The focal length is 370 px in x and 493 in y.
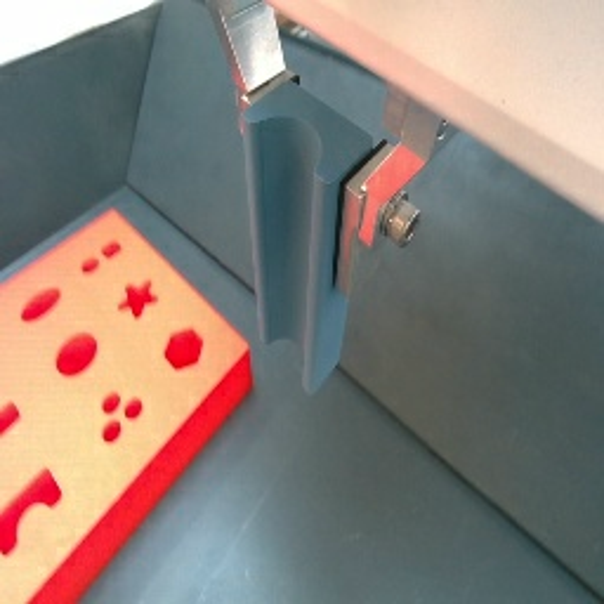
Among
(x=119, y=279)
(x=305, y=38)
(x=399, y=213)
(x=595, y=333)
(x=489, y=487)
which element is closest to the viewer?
(x=399, y=213)

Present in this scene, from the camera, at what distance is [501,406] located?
305mm

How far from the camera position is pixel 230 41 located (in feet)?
0.385

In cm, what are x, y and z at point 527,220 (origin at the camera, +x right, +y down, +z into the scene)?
(18.8, -5.0, 29.6)

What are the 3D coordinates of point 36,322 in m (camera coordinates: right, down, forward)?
(-0.245, 0.014, 0.345)

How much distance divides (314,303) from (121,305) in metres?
0.280

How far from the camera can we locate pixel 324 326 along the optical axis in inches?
5.95

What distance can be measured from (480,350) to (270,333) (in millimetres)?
217

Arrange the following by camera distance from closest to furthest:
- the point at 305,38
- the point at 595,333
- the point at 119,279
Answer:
the point at 595,333, the point at 119,279, the point at 305,38

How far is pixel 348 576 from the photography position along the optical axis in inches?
11.26

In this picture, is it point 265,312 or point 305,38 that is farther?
point 305,38

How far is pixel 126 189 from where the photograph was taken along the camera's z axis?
532mm

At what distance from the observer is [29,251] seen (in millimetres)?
461

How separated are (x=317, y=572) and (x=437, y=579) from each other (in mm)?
94

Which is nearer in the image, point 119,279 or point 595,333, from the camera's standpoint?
point 595,333

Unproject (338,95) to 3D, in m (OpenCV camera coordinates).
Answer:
(0.045, -0.160, 0.378)

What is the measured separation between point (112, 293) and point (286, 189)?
29.2 cm

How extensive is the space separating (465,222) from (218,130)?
297mm

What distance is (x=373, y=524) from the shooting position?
30.6 cm

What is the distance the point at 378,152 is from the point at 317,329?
2.31 inches

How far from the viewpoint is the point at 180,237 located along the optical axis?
483mm

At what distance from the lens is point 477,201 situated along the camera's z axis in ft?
1.030
